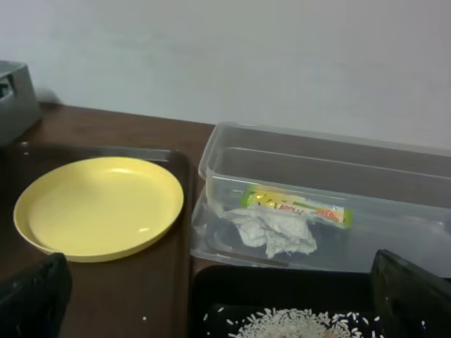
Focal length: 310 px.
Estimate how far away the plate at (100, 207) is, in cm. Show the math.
Physical span ≈ 19.1 cm
Opposite edges: (14, 209), (181, 209)
Span in pixels = 181 − 14 = 167 px
Distance = focal length × physical span ÷ span in pixels = 310 × 19.1 ÷ 167 = 35.5 cm
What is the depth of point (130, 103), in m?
0.63
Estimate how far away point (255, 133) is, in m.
0.36
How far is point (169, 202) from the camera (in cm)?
37.9
